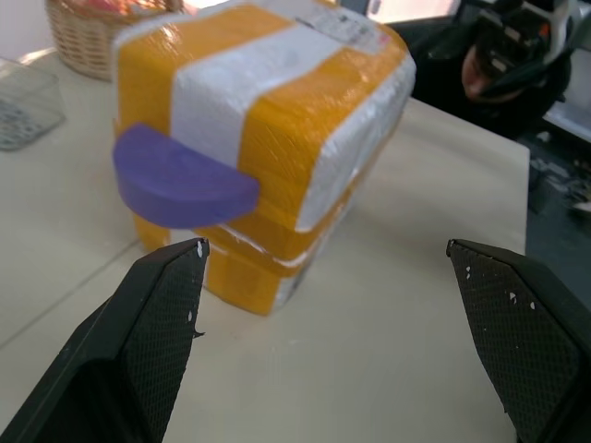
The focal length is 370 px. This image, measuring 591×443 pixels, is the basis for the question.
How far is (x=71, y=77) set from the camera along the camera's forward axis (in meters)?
0.51

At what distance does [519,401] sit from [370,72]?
25.7 cm

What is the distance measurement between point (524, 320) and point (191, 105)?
0.20 meters

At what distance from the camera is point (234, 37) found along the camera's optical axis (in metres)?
0.26

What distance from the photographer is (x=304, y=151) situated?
0.20m

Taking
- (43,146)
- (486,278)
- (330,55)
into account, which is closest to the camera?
(486,278)

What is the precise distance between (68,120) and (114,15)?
0.15 m

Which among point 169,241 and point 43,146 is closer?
point 169,241

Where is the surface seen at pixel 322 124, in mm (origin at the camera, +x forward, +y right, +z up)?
(206, 16, 56)

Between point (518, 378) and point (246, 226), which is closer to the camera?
point (518, 378)

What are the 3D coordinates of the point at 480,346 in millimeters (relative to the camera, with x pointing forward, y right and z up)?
(86, 45, -30)

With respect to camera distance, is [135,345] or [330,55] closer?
[135,345]

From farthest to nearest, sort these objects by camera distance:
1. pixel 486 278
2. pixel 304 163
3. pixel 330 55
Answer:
pixel 330 55 > pixel 304 163 > pixel 486 278

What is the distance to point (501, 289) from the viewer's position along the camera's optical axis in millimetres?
77

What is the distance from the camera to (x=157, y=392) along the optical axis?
67 mm

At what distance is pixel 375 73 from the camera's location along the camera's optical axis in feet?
0.92

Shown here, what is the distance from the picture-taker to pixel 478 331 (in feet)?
0.28

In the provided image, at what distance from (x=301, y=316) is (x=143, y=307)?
287 millimetres

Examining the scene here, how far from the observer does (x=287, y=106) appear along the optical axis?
0.21m

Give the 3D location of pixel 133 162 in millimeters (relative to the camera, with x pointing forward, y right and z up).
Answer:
(215, -95, 36)

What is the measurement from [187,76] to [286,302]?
0.22 metres

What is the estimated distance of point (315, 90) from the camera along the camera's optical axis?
230mm
